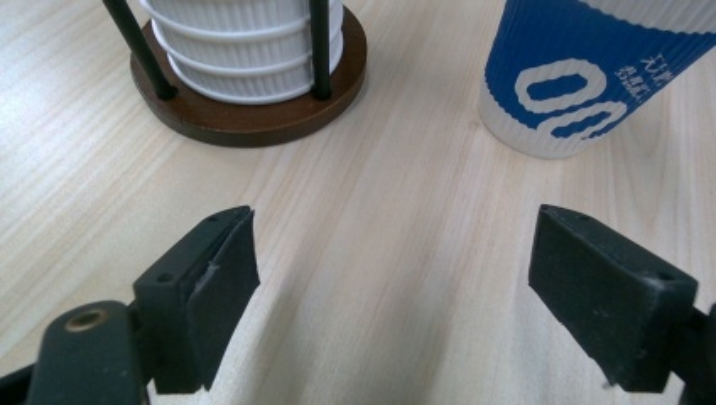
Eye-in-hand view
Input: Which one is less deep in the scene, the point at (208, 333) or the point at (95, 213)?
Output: The point at (208, 333)
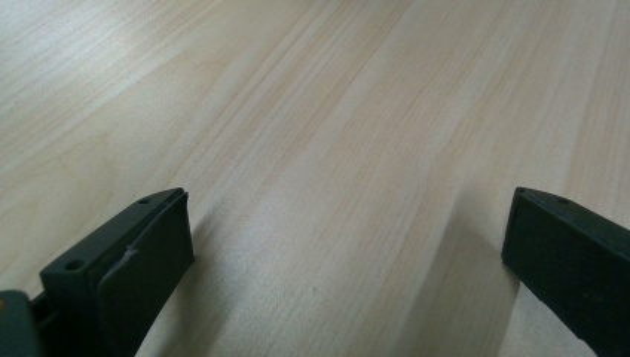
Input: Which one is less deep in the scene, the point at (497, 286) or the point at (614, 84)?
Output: The point at (497, 286)
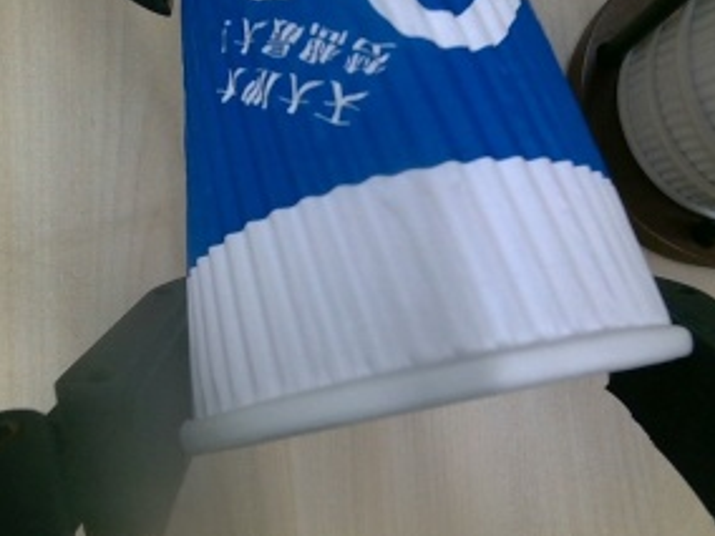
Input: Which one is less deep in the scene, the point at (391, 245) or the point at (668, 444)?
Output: The point at (391, 245)
